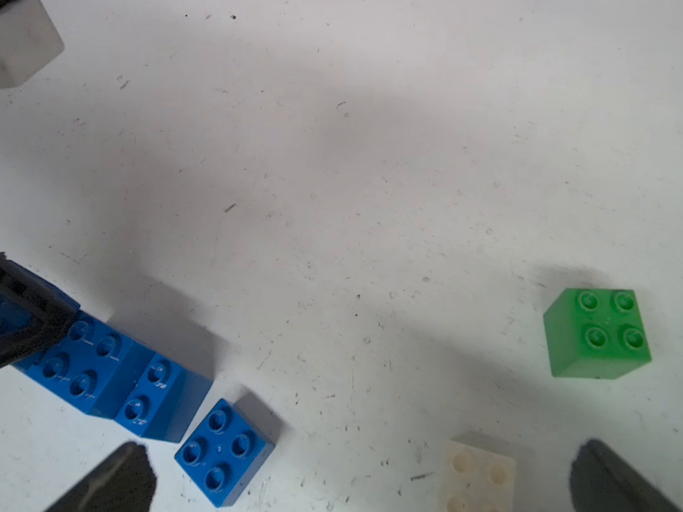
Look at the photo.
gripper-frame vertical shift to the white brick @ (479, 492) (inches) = 3.7 down
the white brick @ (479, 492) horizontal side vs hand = right
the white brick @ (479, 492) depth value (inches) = 7.3
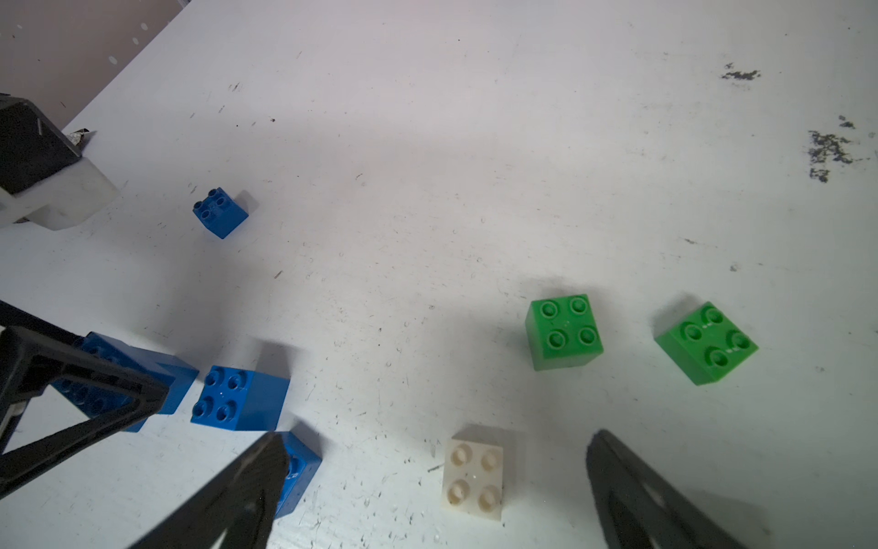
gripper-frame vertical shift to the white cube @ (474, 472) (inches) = 3.0 down
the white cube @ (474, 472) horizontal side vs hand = right
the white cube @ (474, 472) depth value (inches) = 6.5
